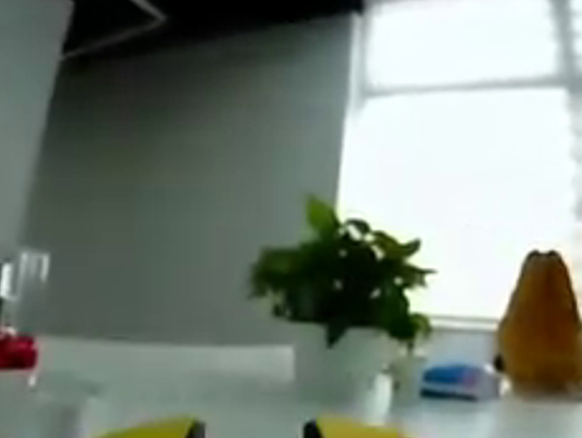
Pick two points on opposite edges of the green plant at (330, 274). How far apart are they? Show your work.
Real span: about 32.5 cm
Edges: (267, 248), (417, 311)
Span in pixels = sqrt((417 - 267)^2 + (311 - 248)^2) = 163 px
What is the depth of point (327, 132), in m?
2.787
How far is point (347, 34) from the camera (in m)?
2.893
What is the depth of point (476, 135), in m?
2.411
